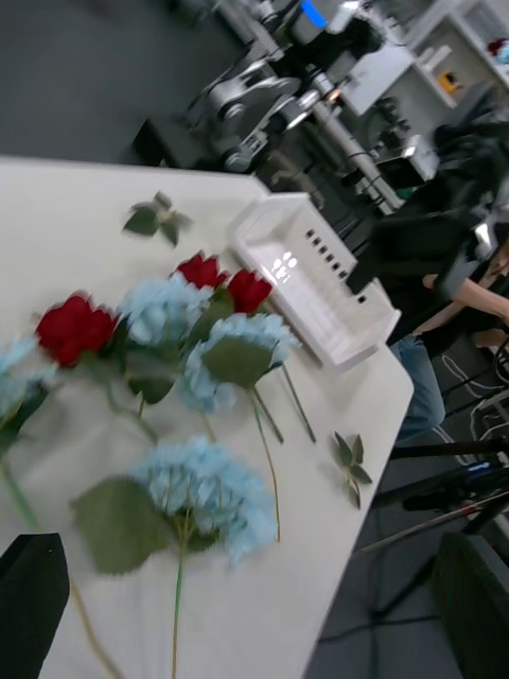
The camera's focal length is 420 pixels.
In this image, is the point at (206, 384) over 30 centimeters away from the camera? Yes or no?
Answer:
yes
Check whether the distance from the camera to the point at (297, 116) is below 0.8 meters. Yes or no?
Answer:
no
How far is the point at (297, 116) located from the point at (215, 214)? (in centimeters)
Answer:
Close to 142.3 centimeters.
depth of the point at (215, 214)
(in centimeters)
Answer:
Maybe 87.8 centimeters.
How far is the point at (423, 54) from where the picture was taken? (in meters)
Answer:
Depth: 4.794 meters.
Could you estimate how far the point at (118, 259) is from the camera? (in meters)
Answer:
0.602 meters, roughly.
